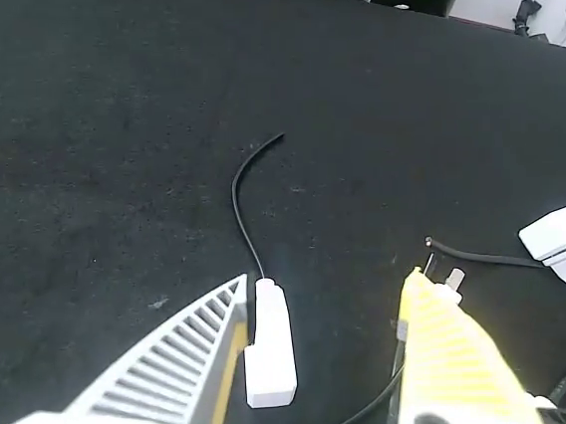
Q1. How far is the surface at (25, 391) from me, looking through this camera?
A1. 19.4 cm or so.

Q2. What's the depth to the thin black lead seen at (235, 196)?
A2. The depth is 26.1 cm.

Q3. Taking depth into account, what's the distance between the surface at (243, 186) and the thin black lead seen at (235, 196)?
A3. Close to 1.1 cm.

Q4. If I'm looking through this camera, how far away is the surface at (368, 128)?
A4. Depth: 31.2 cm.

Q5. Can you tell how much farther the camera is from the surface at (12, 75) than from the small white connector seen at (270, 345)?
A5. By about 9.7 cm.

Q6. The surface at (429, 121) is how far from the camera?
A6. I'd say 32.5 cm.

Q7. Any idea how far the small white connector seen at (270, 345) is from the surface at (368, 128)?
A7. Close to 17.7 cm.

